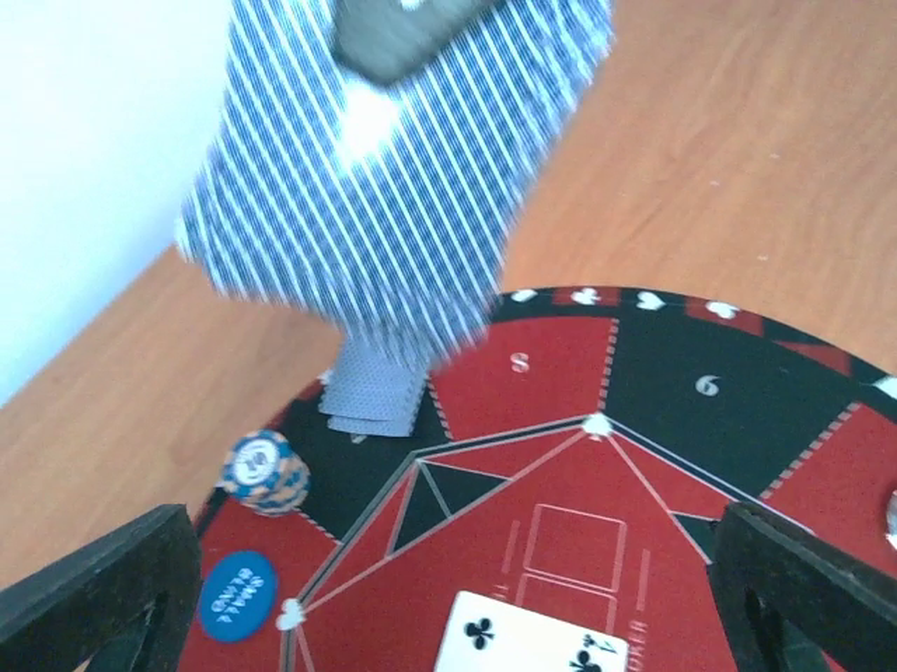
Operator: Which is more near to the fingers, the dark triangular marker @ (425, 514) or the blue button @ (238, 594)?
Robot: dark triangular marker
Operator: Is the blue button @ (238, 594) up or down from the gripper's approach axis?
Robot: down
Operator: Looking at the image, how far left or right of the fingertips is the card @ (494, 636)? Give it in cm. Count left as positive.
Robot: -2.2
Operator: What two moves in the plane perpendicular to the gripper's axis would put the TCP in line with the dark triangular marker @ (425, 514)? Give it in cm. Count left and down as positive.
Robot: (+1.4, +15.4)
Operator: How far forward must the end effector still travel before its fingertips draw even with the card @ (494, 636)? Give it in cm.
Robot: 11.3
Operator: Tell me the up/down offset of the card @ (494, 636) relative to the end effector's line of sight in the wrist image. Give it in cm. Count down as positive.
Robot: +17.7
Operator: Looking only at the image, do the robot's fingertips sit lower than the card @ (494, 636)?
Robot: no
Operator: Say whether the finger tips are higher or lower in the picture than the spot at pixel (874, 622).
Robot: higher
